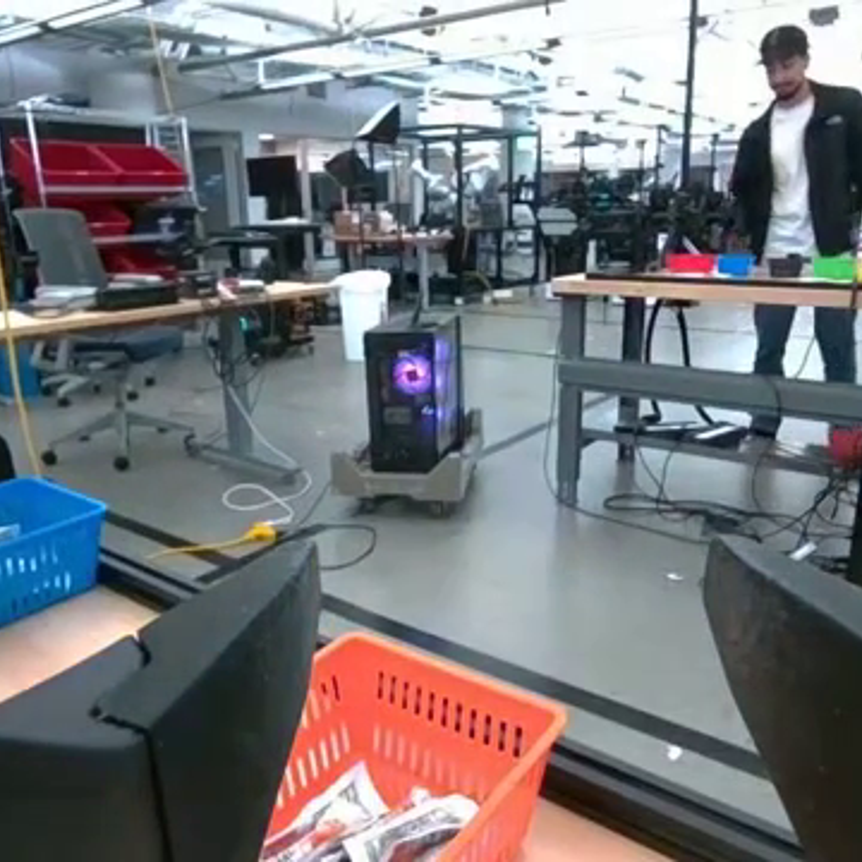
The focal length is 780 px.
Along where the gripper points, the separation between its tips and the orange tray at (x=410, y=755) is 7 inches.
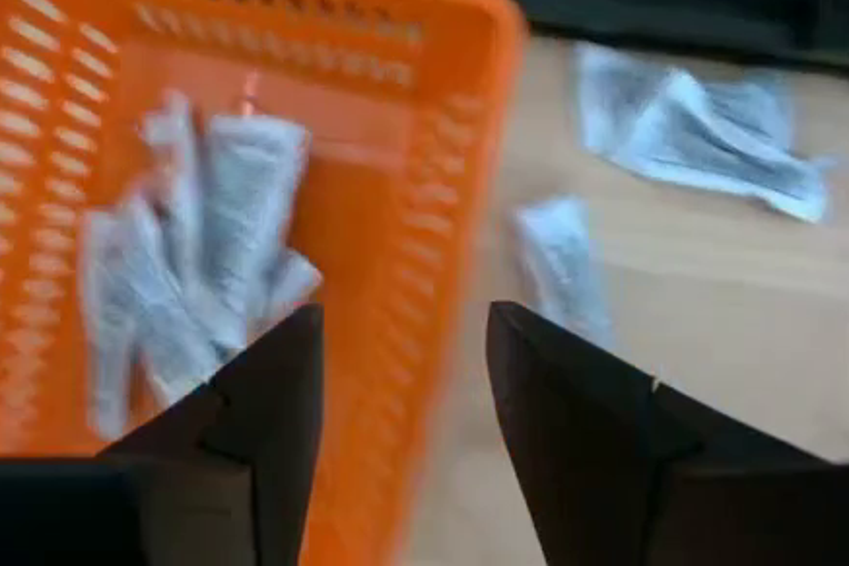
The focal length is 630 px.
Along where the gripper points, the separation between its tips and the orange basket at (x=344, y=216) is 3 inches.
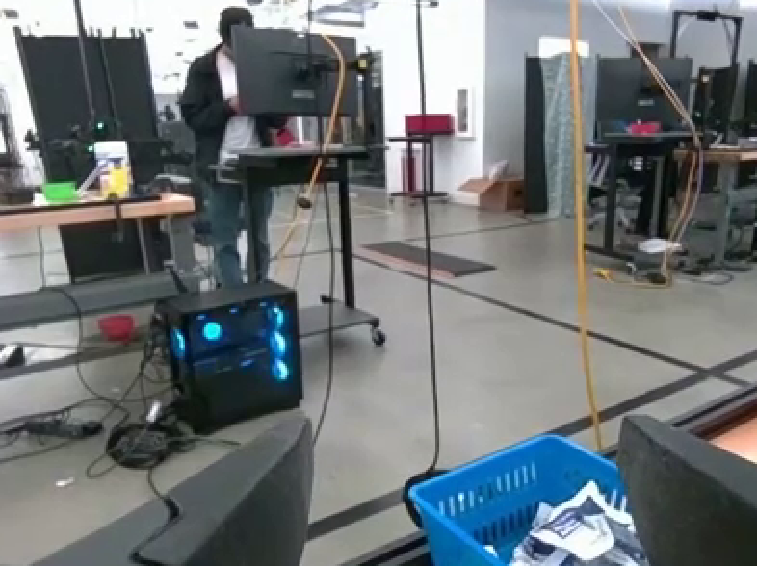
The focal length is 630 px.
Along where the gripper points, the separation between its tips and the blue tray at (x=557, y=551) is 6 inches.
